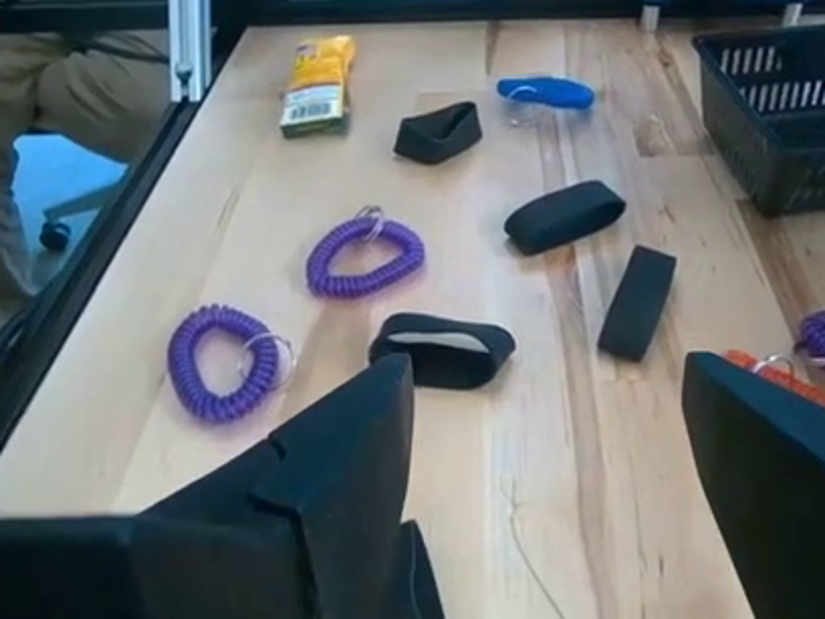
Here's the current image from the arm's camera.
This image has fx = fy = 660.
1. Is the claim 'the purple coil at (823,327) is nearer the camera than the yellow packet at (321,59)' true?
yes
2. Say the purple coil at (823,327) is blown leftward. Does it drift toward the edge or the middle of the image?
the middle
3. Someone directly behind the camera, looking where it looks, wants to face the purple coil at (823,327). Should they turn left or right?
right
4. A horizontal line sweeps up the photo from the bottom edge. Which of the purple coil at (823,327) or the yellow packet at (321,59) does it touch first?
the purple coil
5. Scanning the camera image from right to left, does the yellow packet at (321,59) show up later than the gripper?
yes
